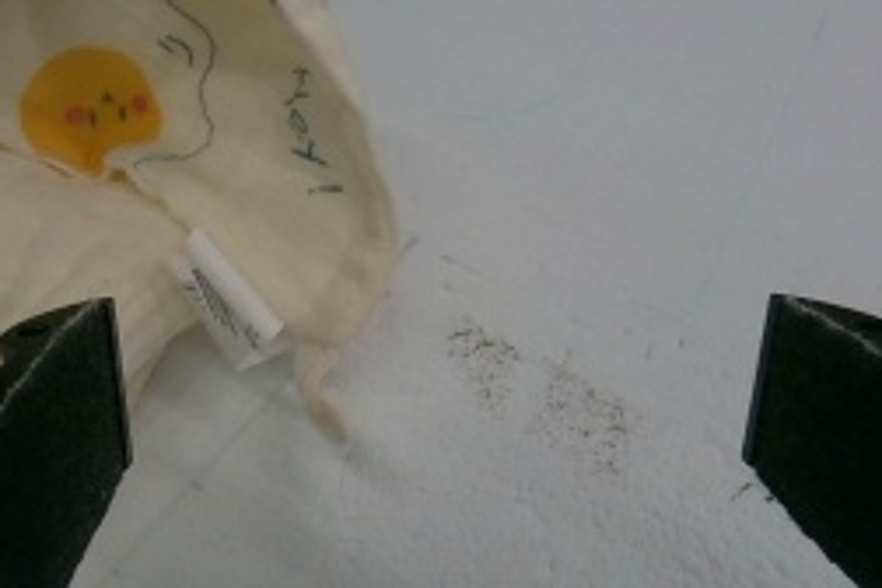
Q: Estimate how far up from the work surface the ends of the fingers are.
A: 61 millimetres
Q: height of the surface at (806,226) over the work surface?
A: 0 millimetres
